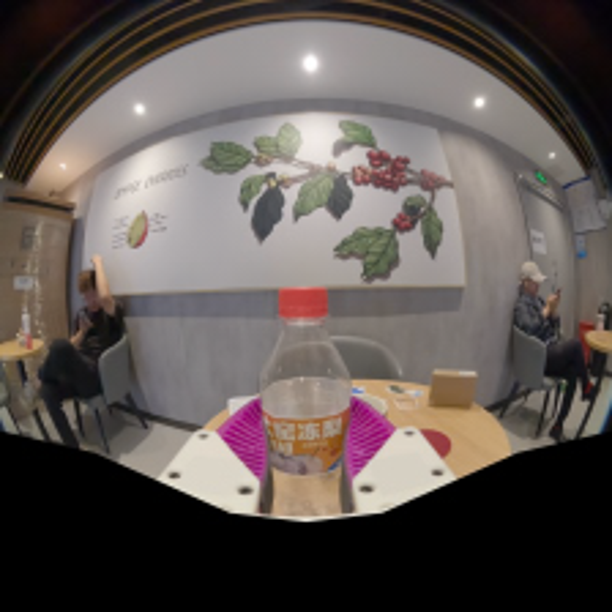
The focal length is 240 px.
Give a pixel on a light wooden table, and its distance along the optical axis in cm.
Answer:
(471, 427), 31.3 cm

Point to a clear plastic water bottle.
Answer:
(304, 411)

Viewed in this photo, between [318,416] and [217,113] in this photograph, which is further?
[217,113]

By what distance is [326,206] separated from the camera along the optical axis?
1318mm

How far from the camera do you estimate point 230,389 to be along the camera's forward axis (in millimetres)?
1473

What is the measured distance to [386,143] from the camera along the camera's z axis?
1271mm

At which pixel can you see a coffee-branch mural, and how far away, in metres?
(329,187), 1.308 metres

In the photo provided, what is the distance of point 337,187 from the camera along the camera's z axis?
130.7cm

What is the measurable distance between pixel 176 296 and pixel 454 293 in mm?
1854

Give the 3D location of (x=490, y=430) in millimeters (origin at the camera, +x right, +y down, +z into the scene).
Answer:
(334, 227, 281)

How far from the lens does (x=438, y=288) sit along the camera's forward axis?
1.36 meters

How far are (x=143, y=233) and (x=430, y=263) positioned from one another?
6.414 ft

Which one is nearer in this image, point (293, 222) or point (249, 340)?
point (293, 222)

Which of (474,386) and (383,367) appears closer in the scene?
(474,386)

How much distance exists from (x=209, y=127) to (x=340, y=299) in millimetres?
1607

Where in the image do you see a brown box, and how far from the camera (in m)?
(454, 389), 0.413 m

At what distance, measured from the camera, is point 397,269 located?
132.9 cm

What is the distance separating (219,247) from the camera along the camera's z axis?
53.46 inches

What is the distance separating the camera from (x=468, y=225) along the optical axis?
1.32m

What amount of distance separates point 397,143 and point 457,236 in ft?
2.47

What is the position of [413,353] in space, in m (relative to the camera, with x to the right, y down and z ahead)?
(0.684, 0.311, 1.391)
